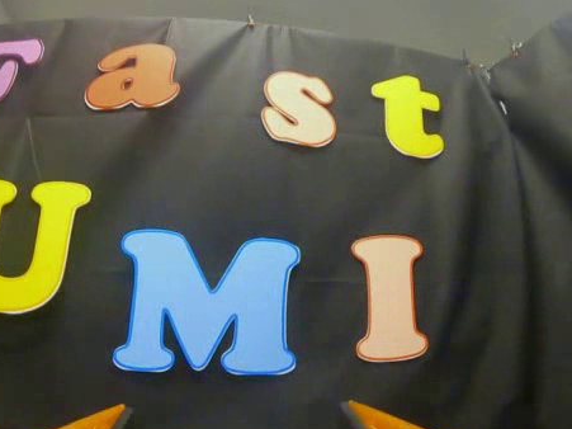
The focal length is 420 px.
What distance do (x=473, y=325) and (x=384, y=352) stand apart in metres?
0.228

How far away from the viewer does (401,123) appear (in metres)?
0.969

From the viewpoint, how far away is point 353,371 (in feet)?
2.500

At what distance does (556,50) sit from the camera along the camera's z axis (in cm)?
75.4

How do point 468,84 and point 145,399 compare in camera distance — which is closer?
point 145,399

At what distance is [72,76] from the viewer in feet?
2.839

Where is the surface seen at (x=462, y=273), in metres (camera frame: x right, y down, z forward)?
(0.397, 0.142, 0.865)

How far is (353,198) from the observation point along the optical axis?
883mm

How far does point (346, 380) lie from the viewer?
753 millimetres

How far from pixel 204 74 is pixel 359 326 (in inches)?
28.95

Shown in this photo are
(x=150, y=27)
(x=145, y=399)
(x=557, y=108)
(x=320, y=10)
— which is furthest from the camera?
(x=320, y=10)

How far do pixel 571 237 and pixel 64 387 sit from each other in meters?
1.086

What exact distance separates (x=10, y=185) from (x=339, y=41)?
0.925 m

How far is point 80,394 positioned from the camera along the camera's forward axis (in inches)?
25.16

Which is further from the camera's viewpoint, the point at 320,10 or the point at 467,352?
the point at 320,10

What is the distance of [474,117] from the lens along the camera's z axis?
990mm

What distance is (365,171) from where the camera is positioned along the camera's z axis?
0.913m

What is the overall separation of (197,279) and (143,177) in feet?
0.874

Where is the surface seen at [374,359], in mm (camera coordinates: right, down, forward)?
(185, 328, 776)

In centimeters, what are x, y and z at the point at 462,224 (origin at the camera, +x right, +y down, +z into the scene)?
(40.3, 1.8, 89.2)

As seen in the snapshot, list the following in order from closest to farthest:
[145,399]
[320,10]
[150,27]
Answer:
1. [145,399]
2. [150,27]
3. [320,10]

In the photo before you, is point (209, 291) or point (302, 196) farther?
point (302, 196)

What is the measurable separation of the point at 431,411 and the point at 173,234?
2.283ft
